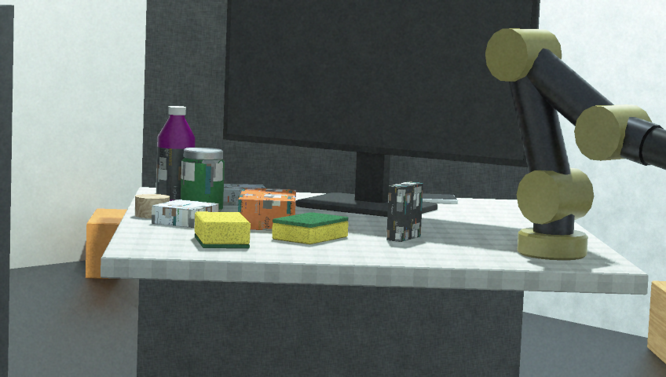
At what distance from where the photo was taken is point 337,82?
2891 mm

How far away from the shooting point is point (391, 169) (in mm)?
3317

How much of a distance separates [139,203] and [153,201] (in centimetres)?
2.5

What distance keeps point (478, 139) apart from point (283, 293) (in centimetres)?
72.7

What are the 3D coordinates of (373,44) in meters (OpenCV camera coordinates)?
(0.071, -0.254, 2.852)

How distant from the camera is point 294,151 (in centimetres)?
330.3

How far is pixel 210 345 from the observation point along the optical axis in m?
3.343

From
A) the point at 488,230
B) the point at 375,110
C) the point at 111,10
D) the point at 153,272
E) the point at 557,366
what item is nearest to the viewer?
the point at 153,272

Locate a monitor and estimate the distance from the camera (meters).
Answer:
(372,84), 2.859 meters

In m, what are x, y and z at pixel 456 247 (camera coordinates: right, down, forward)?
(0.189, 0.091, 2.477)

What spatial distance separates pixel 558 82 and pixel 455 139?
428mm

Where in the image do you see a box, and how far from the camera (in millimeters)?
(180, 212), 2573 millimeters

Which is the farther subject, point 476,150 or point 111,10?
point 111,10

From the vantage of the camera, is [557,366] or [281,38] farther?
[557,366]

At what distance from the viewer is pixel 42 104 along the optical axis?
6188 mm

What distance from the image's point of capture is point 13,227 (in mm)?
6159

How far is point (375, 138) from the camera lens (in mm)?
2866

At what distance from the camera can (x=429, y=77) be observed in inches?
110.59

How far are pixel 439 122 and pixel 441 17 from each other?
18.1cm
